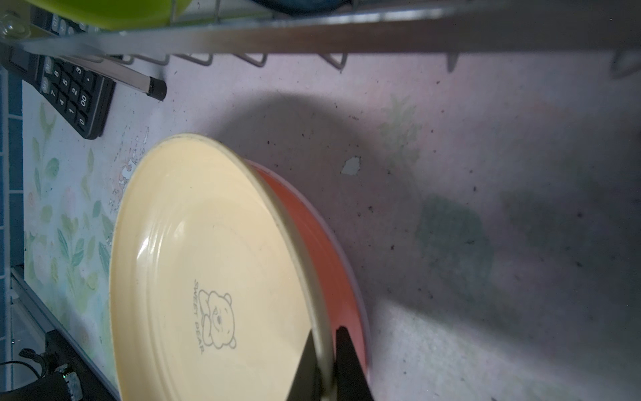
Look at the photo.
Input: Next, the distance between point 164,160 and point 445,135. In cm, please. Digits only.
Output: 16.5
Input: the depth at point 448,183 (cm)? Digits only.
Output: 11.1
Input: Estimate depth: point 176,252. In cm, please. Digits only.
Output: 17.2
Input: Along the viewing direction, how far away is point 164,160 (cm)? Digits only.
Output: 14.3
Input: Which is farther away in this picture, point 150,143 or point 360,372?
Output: point 150,143
